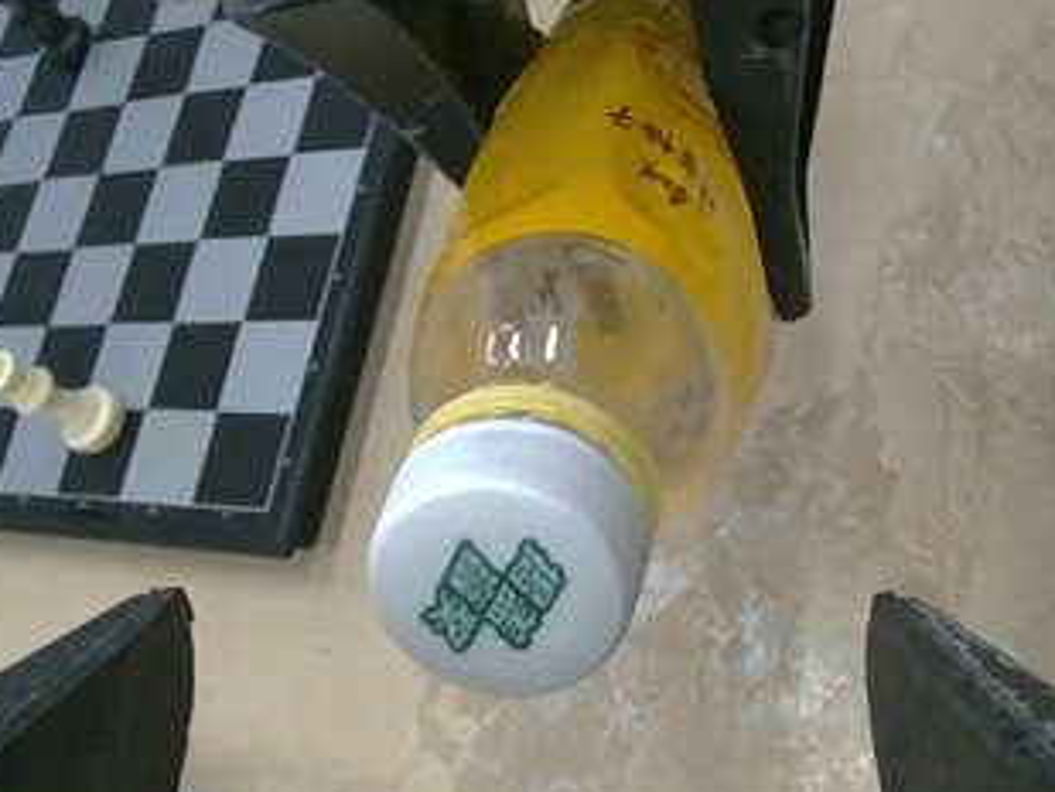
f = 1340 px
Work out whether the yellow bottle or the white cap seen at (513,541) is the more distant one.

yellow bottle

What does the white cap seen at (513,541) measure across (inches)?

1.2

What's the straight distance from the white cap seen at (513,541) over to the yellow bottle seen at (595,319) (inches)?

1.5

